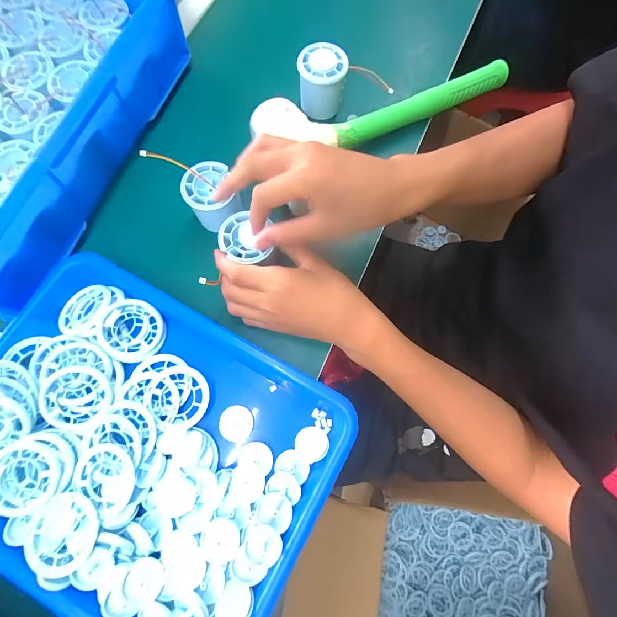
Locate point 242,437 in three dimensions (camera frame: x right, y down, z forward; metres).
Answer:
(-0.062, 0.121, 0.306)

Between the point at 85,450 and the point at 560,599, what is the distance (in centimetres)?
121.2

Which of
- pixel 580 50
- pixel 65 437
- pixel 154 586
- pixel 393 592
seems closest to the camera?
pixel 154 586

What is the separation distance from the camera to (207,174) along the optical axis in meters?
0.336

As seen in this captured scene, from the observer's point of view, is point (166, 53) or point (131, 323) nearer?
point (131, 323)

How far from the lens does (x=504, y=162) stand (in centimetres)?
30.0

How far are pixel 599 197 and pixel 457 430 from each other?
0.228 metres

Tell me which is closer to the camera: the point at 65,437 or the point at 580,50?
the point at 65,437

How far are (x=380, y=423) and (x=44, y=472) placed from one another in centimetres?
40.6

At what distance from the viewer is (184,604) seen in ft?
0.857

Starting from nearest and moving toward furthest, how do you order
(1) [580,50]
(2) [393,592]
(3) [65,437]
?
(3) [65,437], (1) [580,50], (2) [393,592]

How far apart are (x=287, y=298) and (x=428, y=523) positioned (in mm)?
822

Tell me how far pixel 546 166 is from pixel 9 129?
53.7 centimetres

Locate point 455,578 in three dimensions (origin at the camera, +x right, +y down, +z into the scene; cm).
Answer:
(36.0, 66.1, 80.0)

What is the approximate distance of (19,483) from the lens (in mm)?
276

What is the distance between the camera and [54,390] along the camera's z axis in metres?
0.293

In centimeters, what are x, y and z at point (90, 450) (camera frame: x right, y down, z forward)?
(-19.1, 12.4, 28.5)

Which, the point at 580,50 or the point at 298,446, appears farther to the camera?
the point at 580,50

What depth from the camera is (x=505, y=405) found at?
0.317 m

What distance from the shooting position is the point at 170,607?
0.848 ft

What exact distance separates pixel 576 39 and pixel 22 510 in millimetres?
1120

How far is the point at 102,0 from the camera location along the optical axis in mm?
384

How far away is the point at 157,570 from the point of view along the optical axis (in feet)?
0.871
